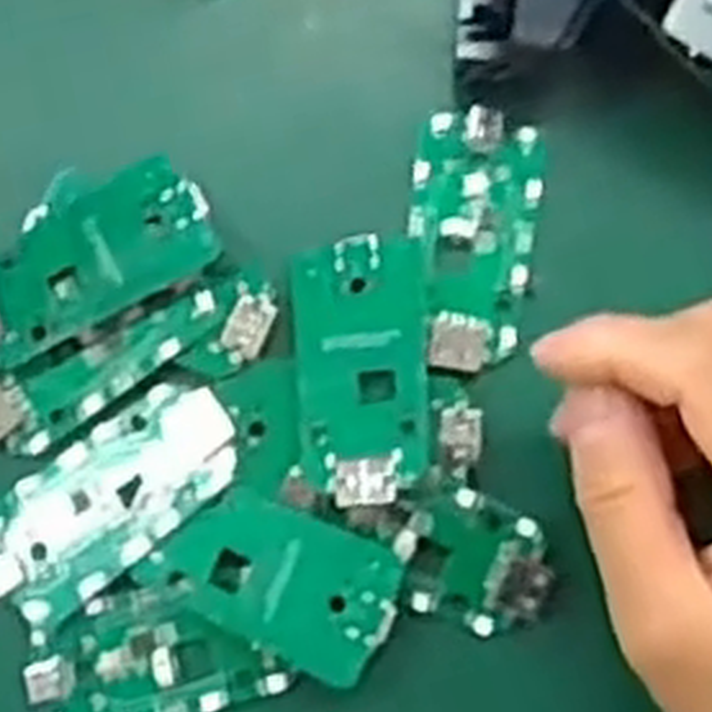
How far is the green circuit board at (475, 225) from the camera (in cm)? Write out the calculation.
Edge pixels: (485, 108), (457, 378)
Real span ≈ 6.6 cm
Span in pixels = √((485 - 457)² + (378 - 108)²) = 271 px
Focal length ≈ 1500 px
Distance = focal length · real span / span in pixels = 1500 · 6.6 / 271 = 36.5 cm
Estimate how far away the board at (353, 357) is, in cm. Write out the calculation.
Edge pixels: (355, 236), (372, 512)
Real span ≈ 6.5 cm
Span in pixels = √((372 - 355)² + (512 - 236)²) = 277 px
Distance = focal length · real span / span in pixels = 1500 · 6.5 / 277 = 35.2 cm
